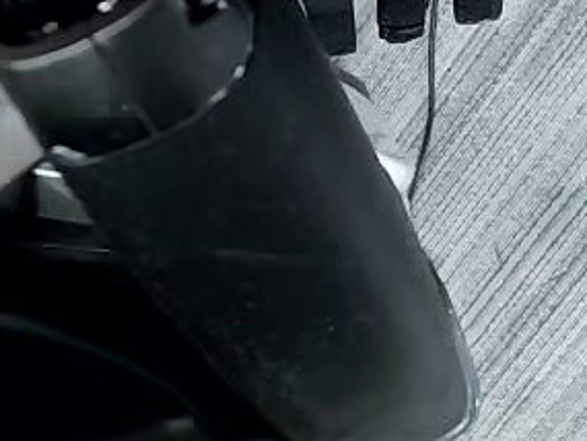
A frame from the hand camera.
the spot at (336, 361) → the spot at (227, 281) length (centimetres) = 2
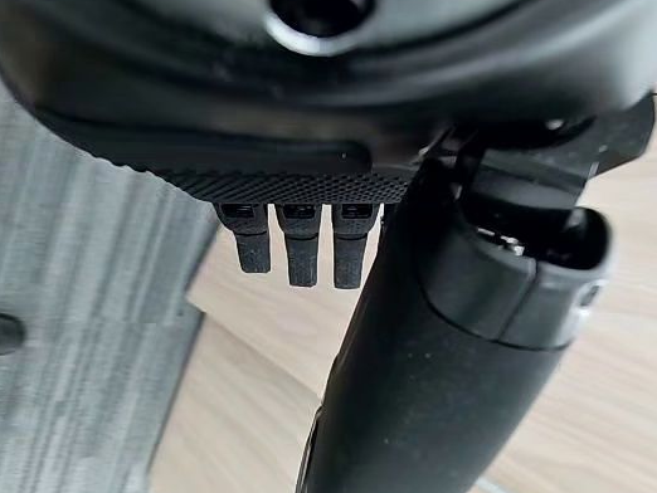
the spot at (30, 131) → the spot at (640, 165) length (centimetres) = 72
